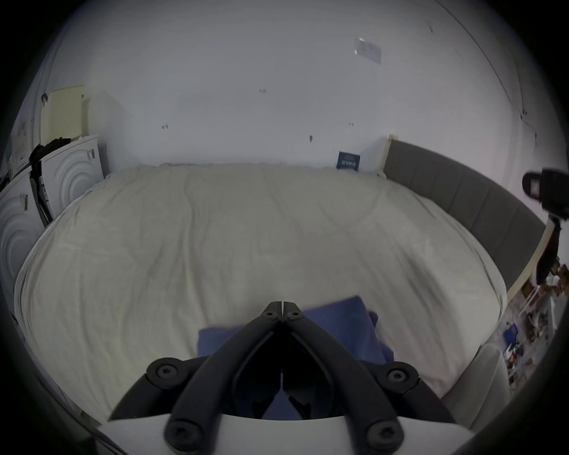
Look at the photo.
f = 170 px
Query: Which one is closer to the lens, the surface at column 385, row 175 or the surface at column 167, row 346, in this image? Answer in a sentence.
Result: The surface at column 167, row 346 is closest.
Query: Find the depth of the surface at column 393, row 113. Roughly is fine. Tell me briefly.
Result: Somewhere near 91 centimeters.
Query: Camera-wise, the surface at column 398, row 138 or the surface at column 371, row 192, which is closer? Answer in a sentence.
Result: The closer one is the surface at column 371, row 192.
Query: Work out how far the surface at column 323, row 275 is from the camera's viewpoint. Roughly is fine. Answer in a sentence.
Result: Its depth is about 30 centimeters.
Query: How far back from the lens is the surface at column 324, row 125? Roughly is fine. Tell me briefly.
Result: 96 centimeters.
